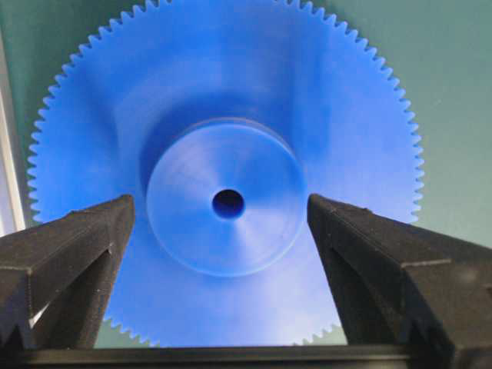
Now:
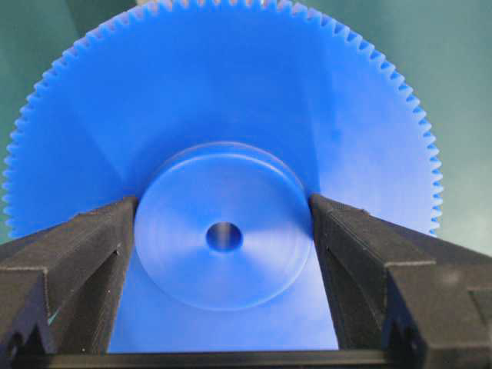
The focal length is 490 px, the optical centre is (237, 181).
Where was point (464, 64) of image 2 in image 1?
out of view
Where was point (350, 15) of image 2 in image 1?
out of view
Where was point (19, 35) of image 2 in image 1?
out of view
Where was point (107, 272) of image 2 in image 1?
on the gripper
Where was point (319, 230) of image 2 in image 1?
on the gripper
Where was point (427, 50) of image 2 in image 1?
out of view
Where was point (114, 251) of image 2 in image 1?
on the gripper
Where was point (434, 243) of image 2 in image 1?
on the gripper
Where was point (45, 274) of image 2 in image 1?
on the gripper
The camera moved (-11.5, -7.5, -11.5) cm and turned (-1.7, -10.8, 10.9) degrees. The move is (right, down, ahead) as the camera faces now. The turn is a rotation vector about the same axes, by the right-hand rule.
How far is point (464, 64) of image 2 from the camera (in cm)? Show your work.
Same point in image 1: out of view, so can't triangulate
Depth by eye: about 27.0 cm
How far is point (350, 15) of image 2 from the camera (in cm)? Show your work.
Same point in image 1: out of view, so can't triangulate
Depth by eye: about 26.7 cm
